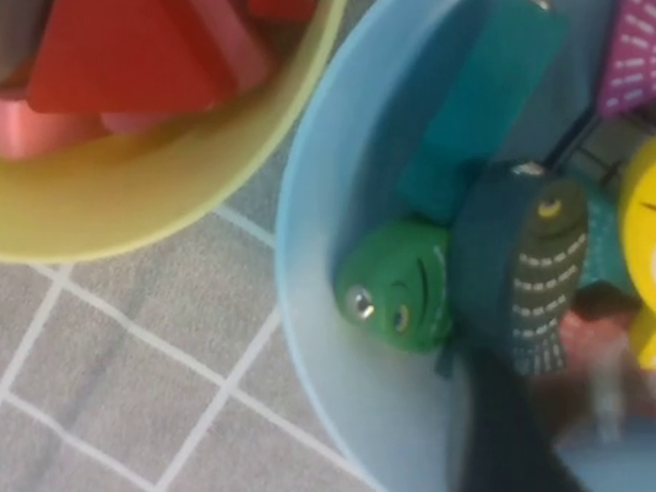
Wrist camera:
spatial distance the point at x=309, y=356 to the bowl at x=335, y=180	3.1 cm
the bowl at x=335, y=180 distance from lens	15.3 cm
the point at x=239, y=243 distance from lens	19.6 cm
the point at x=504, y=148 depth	16.1 cm
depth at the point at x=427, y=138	15.3 cm
